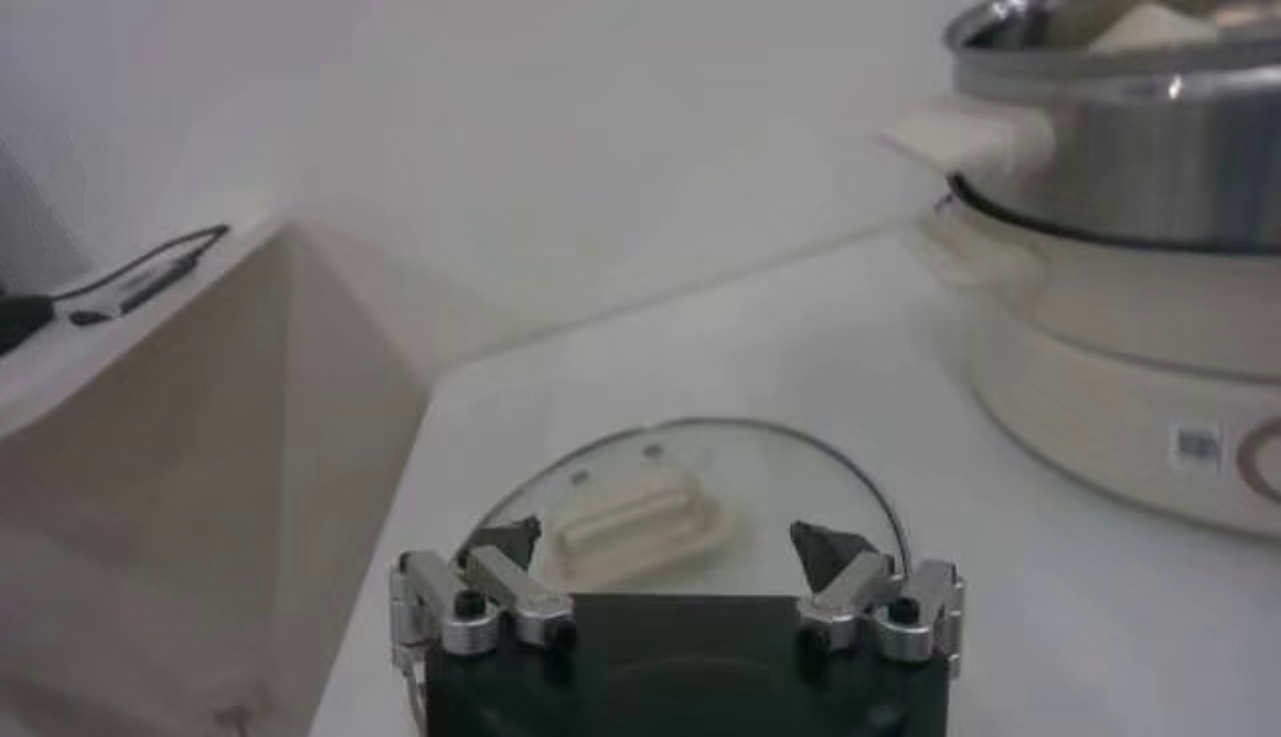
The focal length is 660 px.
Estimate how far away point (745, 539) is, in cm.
38.2
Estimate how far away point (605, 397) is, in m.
0.559
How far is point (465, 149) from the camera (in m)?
0.600
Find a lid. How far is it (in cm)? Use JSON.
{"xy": [669, 505], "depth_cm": 36.0}
